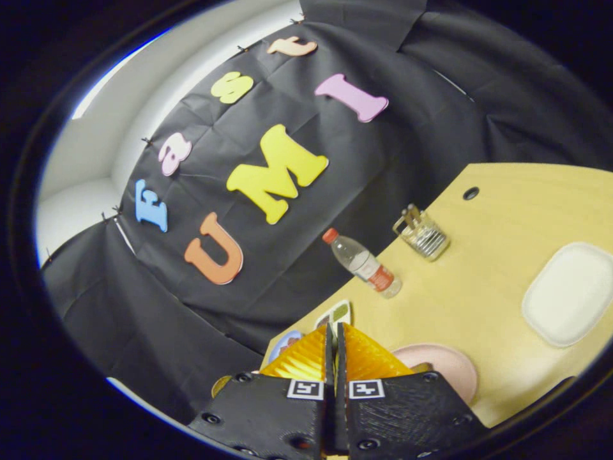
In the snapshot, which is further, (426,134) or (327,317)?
(426,134)

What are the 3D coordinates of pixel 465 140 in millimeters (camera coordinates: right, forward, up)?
(679, 624, 474)

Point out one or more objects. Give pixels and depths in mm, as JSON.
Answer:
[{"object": "desk", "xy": [504, 281], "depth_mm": 198}, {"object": "bottle", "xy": [364, 263], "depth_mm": 417}]

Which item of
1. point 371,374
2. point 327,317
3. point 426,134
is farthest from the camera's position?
point 426,134

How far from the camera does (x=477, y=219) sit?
1.212ft

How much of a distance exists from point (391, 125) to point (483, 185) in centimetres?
46.3

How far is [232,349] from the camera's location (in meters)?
0.860

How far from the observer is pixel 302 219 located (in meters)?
0.816

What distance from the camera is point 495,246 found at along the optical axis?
0.864ft

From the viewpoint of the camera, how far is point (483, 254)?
283mm

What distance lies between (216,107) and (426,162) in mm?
1028

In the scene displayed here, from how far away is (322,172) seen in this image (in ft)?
2.533

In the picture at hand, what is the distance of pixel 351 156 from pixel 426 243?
50.5cm

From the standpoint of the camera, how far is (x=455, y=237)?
404 millimetres

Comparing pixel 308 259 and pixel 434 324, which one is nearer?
pixel 434 324

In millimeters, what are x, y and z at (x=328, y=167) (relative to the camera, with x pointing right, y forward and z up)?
(79, 764, 278)

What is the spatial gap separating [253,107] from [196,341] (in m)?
1.286

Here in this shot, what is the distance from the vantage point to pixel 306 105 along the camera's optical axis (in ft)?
2.357
